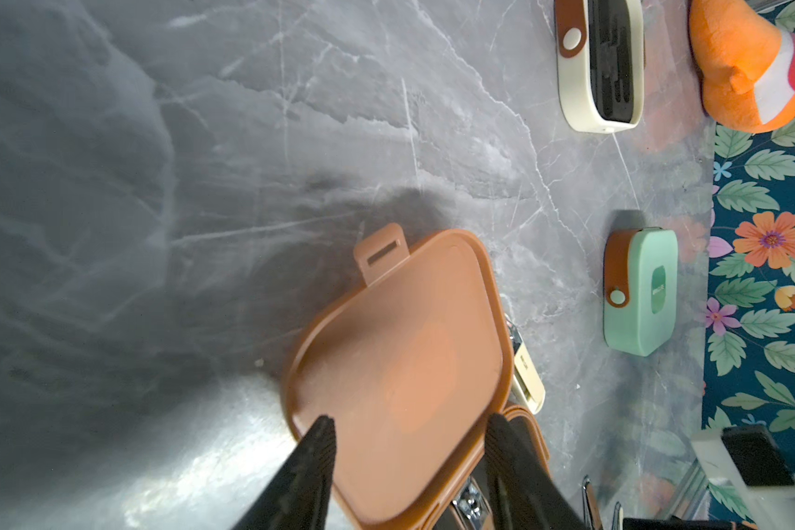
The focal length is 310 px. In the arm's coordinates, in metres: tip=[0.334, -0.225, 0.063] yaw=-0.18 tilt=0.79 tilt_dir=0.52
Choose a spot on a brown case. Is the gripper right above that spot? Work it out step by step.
Brown case: pixel (405, 358)
Spot straight below the gripper: (367, 394)
Error right in the picture ≈ 0.018 m
Error up in the picture ≈ 0.010 m
Picture right, in the arm's axes = (cos(yaw), sin(yaw)) = (cos(-0.18), sin(-0.18)) = (0.984, -0.179)
Picture up, in the arm's axes = (-sin(yaw), cos(yaw)) = (0.179, 0.984)
Move = error right × picture right + error up × picture up = 0.018 × (0.984, -0.179) + 0.010 × (0.179, 0.984) = (0.020, 0.007) m
Goal = tip + move = (0.334, -0.225) + (0.020, 0.007) = (0.354, -0.218) m
Length of the move = √(0.020² + 0.007²) = 0.021 m
Lined up (within 0.02 m)? 0.021 ≥ 0.02, so no
